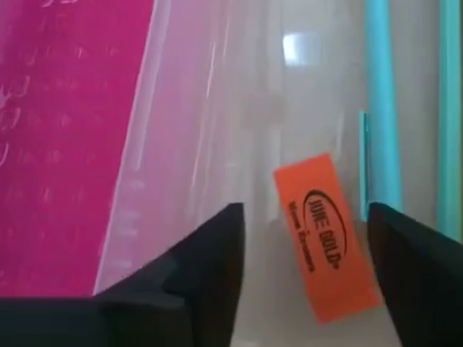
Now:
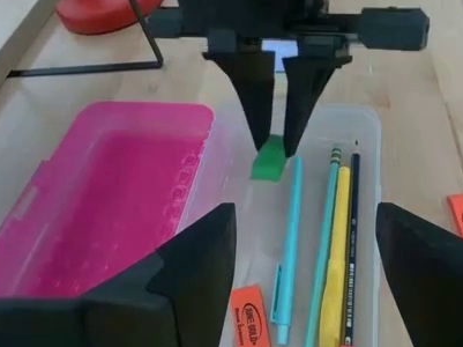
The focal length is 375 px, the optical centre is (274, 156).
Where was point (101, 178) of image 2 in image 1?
[29, 16]
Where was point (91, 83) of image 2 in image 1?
out of view
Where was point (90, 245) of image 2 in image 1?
[28, 124]
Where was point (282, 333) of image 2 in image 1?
hidden
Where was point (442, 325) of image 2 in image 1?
on the gripper
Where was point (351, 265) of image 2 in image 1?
out of view
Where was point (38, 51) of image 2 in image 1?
out of view
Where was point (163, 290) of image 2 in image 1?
on the gripper
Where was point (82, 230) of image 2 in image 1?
[13, 102]
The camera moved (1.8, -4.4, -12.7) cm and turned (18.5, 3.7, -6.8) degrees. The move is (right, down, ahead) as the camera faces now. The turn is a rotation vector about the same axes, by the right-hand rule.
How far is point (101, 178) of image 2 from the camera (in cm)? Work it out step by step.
Same point in image 1: (29, 16)
Lens distortion: small
Without the rotation = (29, 16) rotated by (-18.5, -3.7, 6.8) degrees = (24, 112)
Disparity in x = 24 − 101 = -77 px
Pixels from centre = 24 − 274 = -250 px
Depth = (focal length × move right − pixels from centre × move ahead) / disparity = (375 × 1.8 − (-250) × (-12.7)) / (-77) = (675 − 3175) / (-77) = -2500 / (-77) = 32.5 cm
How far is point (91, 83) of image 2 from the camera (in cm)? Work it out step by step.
Same point in image 1: out of view, so can't triangulate
Estimated depth ≈ 41.0 cm
